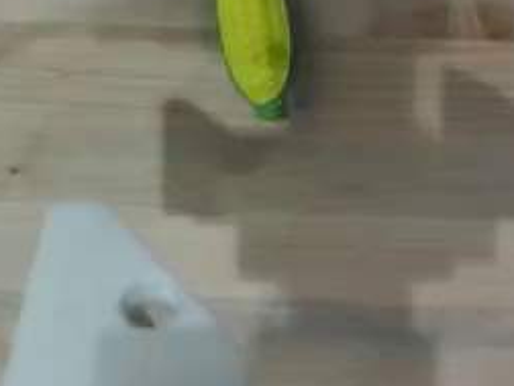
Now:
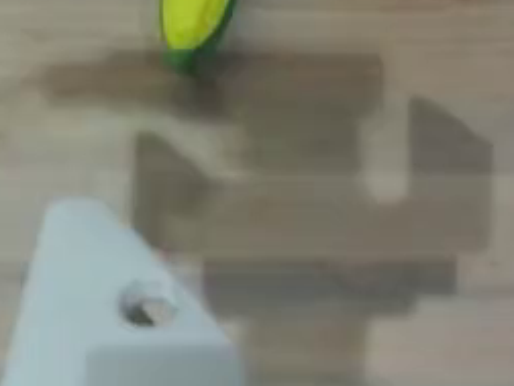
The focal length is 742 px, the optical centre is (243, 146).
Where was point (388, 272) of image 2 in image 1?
[412, 324]
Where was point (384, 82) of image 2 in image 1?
[417, 127]
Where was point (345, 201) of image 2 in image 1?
[371, 249]
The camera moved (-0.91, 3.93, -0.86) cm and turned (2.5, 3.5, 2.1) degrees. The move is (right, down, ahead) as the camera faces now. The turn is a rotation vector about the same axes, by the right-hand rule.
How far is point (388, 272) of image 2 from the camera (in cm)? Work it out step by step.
Match in image 1: (412, 324)
Lens distortion: small
Without the rotation = (412, 324) rotated by (-2.5, -3.5, -2.1) degrees = (374, 351)
Disparity in y = 351 - 272 = 79 px
Pixels from centre = 351 - 146 = 205 px
Depth = (focal length * move down - pixels from centre * move ahead) / disparity = (742 * 3.93 - 205 * (-0.86)) / 79 = (2916.06 - (-176.3)) / 79 = 3092.36 / 79 = 39.1 cm
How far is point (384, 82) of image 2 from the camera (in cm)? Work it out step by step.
Match in image 1: (417, 127)
Lens distortion: small
Without the rotation = (417, 127) rotated by (-2.5, -3.5, -2.1) degrees = (370, 154)
Disparity in y = 154 - 82 = 72 px
Pixels from centre = 154 - 146 = 8 px
Depth = (focal length * move down - pixels from centre * move ahead) / disparity = (742 * 3.93 - 8 * (-0.86)) / 72 = (2916.06 - (-6.88)) / 72 = 2922.94 / 72 = 40.6 cm
